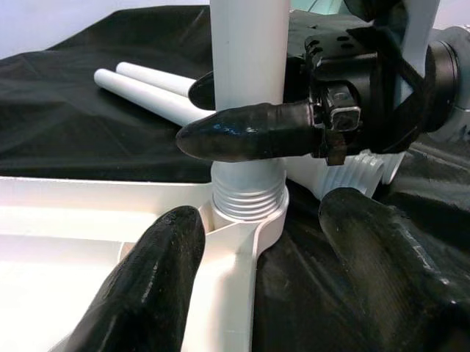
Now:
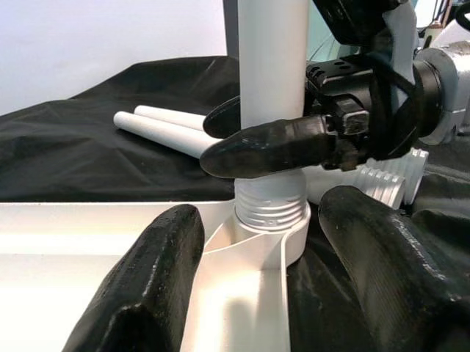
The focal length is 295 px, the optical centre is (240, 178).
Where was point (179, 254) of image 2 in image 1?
on the gripper
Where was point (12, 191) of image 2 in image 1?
out of view
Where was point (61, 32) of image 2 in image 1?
out of view
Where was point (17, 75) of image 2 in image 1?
out of view
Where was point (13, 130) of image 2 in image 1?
out of view
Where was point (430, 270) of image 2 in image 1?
on the gripper
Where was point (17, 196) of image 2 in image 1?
out of view
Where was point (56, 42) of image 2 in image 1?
out of view
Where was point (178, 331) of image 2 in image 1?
on the gripper
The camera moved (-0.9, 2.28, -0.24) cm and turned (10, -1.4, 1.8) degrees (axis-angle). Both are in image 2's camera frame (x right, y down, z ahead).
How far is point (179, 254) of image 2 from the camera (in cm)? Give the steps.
Same point in image 1: it moves with the camera, so can't triangulate
Estimated depth ≈ 7.3 cm
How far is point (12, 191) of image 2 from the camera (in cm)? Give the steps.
Same point in image 1: out of view, so can't triangulate
Estimated depth ≈ 24.3 cm
